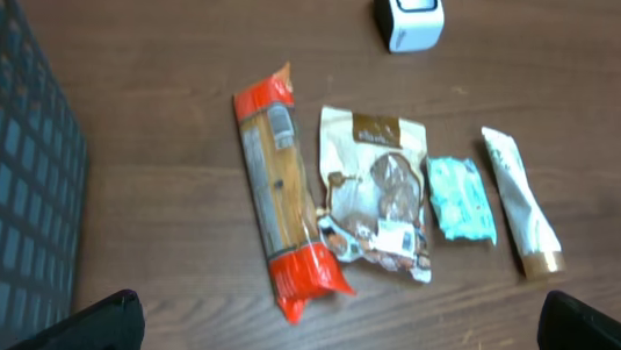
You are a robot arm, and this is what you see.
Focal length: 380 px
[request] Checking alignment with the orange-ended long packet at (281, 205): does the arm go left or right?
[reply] Left!
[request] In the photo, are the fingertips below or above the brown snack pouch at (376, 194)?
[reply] In the photo, the fingertips are below the brown snack pouch at (376, 194).
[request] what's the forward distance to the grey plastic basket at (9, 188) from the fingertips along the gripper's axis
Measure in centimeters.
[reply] Roughly 14.7 cm.
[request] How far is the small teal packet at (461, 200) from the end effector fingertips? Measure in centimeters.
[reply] The small teal packet at (461, 200) is 42.8 cm away.
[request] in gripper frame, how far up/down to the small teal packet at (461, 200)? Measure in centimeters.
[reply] The gripper's vertical error to the small teal packet at (461, 200), expressed in its own frame, is 17.0 cm down.
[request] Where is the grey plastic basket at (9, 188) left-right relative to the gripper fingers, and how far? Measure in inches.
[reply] Close to 8.4 in left.
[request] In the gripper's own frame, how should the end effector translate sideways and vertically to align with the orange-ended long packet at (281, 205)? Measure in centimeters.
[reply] The in-plane displacement from the gripper axis to the orange-ended long packet at (281, 205) amounts to 5.9 cm left and 14.0 cm down.
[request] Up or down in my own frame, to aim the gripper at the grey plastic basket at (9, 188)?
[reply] In the gripper's own frame, the vertical direction toward the grey plastic basket at (9, 188) is down.
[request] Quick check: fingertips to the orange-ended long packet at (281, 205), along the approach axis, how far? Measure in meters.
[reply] Estimated 0.293 m.
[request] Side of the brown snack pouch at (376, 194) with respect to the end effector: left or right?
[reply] I'd say right.
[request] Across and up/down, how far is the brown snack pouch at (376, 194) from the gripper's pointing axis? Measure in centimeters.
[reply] To line the gripper up with the brown snack pouch at (376, 194) in its own frame, it should move 5.3 cm right and 15.7 cm down.
